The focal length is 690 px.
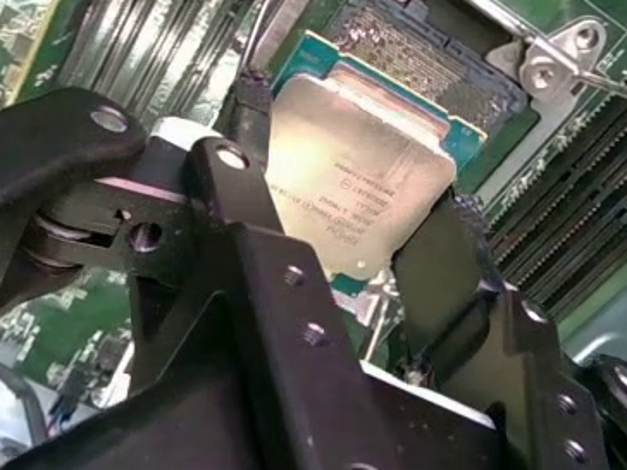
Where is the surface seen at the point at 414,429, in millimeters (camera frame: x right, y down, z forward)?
(12, 24, 84)

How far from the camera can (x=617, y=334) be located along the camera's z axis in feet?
0.659

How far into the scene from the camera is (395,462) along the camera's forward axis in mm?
67

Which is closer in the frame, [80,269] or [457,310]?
[80,269]

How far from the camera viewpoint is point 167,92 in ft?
0.565

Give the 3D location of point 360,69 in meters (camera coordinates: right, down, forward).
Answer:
(0.010, -0.034, 0.140)

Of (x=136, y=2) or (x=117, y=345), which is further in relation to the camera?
(x=117, y=345)

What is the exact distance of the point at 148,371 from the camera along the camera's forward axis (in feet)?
0.321

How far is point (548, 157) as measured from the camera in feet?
0.595

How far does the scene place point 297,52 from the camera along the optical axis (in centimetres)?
13.7

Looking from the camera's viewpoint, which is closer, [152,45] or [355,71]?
[355,71]

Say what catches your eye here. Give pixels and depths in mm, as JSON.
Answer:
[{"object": "socket", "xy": [433, 50], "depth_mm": 165}]

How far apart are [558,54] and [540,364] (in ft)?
0.295

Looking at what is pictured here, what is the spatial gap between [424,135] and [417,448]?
80 mm

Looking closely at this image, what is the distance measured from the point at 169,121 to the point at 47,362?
0.141 m

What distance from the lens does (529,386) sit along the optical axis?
9.5cm

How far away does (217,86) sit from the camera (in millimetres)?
172

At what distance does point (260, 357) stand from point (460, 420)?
0.032m
